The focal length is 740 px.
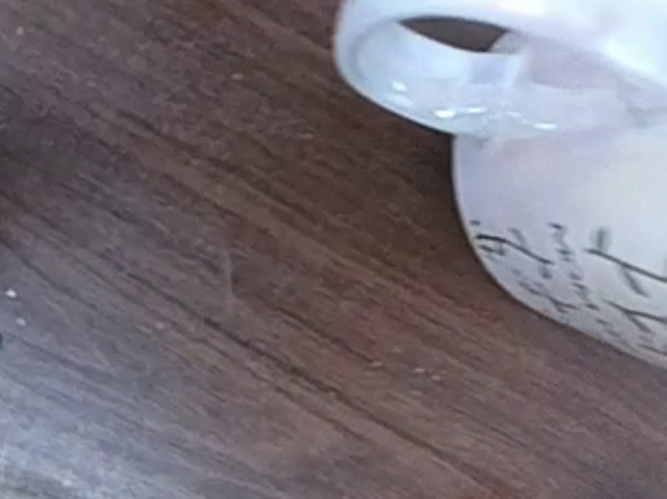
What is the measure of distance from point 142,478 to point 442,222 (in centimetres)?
10.6

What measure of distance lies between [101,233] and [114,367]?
36mm

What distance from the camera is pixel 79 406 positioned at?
184mm

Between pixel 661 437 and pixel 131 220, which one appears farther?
pixel 661 437

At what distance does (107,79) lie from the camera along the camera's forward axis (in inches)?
6.94

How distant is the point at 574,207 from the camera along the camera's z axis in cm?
12.8

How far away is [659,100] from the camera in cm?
9.5

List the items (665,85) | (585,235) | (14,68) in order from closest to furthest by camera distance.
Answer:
(665,85) → (585,235) → (14,68)

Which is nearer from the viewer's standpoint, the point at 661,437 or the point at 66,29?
the point at 66,29

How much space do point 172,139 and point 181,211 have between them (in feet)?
0.060

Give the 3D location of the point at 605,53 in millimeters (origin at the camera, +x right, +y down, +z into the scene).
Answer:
(36, -25, 90)

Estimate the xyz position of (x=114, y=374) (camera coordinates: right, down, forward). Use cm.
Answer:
(-5.7, 3.3, 18.5)

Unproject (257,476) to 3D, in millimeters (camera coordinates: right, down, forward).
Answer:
(-20, 62, 195)

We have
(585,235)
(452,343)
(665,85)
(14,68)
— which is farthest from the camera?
(452,343)

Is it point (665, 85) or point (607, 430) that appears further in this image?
point (607, 430)

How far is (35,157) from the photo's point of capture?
6.88 inches

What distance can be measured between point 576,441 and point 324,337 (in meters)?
0.087

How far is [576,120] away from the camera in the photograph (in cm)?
12.5

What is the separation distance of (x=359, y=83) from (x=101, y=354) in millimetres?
95

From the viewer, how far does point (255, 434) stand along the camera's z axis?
0.636 feet

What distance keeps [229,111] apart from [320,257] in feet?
0.145

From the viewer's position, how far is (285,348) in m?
0.193

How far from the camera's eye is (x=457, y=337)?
0.202 metres
